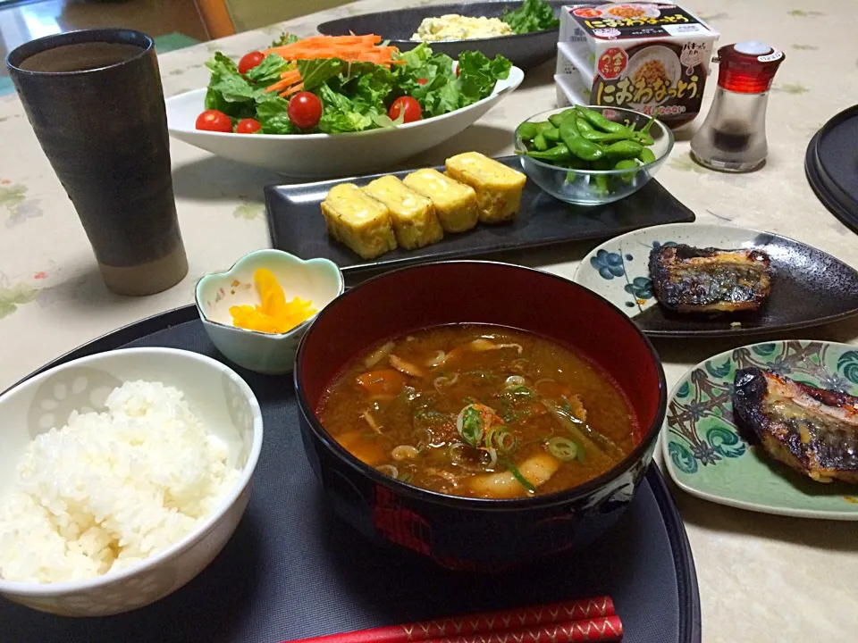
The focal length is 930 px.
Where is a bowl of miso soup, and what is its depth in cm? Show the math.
Location: (477, 411)
Opposite edges: (298, 392), (657, 430)
Apparent span = √((657 − 298)² + (430 − 392)²) = 361 px
Actual span ≈ 14.8 cm
Distance = focal length × actual span / apparent span = 930 × 14.8 / 361 = 38.1 cm
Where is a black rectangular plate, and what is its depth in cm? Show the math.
Location: (476, 242)
Opposite edges: (269, 228), (691, 217)
Apparent span = √((691 − 269)² + (228 − 217)²) = 422 px
Actual span ≈ 25.6 cm
Distance = focal length × actual span / apparent span = 930 × 25.6 / 422 = 56.4 cm
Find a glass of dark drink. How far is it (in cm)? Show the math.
Location: (108, 148)
Opposite edges: (69, 34), (156, 291)
Apparent span = √((156 − 69)² + (291 − 34)²) = 271 px
Actual span ≈ 13.6 cm
Distance = focal length × actual span / apparent span = 930 × 13.6 / 271 = 46.7 cm
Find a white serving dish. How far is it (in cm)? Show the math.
Location: (330, 145)
Opposite edges: (174, 137), (520, 83)
Apparent span = √((520 − 174)² + (137 − 83)²) = 350 px
Actual span ≈ 23.4 cm
Distance = focal length × actual span / apparent span = 930 × 23.4 / 350 = 62.2 cm
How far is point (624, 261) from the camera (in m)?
0.515
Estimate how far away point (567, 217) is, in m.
0.570
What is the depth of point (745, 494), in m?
0.379
